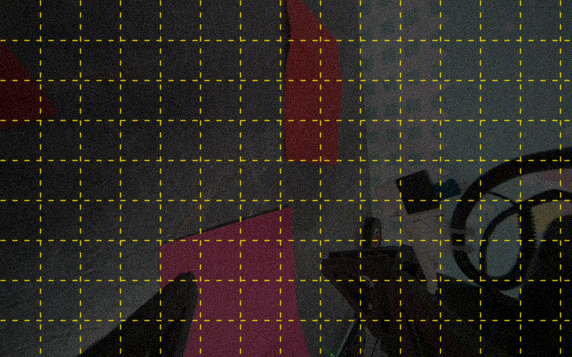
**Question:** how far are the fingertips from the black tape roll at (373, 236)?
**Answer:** 433mm.

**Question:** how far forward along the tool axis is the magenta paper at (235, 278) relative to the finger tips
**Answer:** 67mm.

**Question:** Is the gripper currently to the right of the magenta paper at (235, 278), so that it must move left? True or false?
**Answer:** True.

